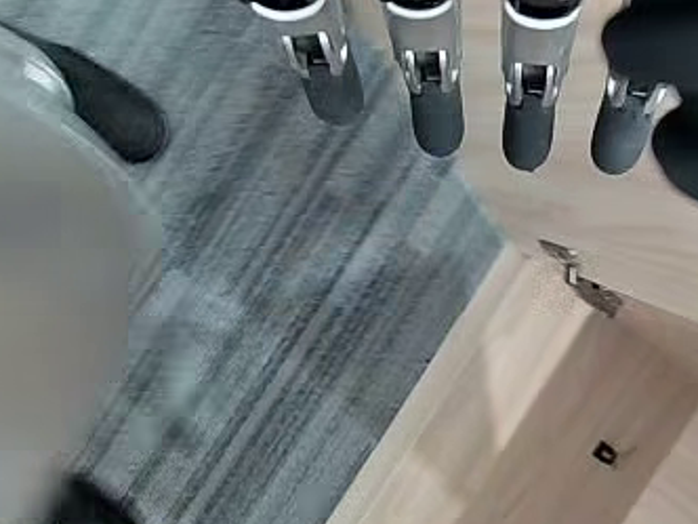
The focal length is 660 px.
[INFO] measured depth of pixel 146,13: 62 centimeters
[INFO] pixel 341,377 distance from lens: 72 centimeters
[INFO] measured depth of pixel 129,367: 67 centimeters
